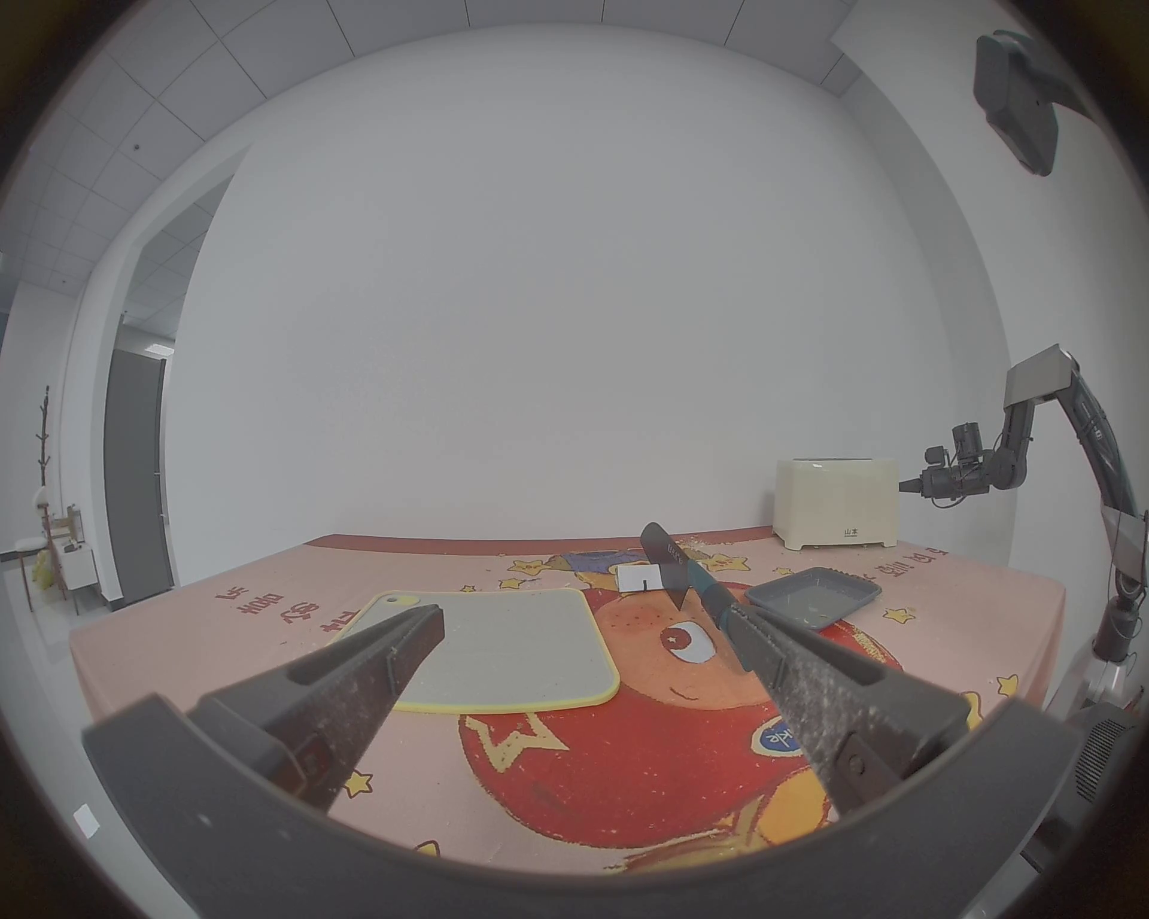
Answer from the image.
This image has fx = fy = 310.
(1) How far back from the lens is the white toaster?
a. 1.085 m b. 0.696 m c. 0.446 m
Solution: c
